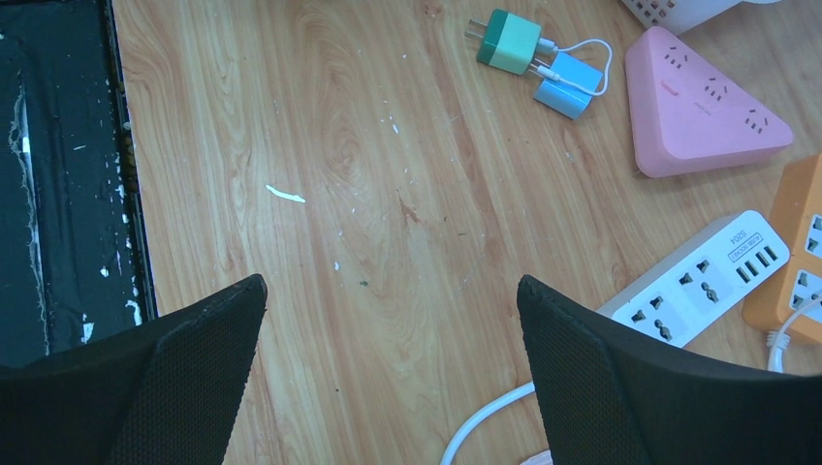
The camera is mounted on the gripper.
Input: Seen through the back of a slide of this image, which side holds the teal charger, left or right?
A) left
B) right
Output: A) left
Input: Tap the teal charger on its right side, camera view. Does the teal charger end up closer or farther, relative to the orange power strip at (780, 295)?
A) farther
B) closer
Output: A) farther
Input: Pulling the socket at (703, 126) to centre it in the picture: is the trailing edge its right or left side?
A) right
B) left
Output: A) right
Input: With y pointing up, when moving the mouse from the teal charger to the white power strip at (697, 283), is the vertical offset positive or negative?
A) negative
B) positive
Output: A) negative
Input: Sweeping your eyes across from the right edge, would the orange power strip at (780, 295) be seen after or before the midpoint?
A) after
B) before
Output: B) before
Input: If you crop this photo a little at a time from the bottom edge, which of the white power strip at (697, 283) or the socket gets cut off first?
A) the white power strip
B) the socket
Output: A) the white power strip
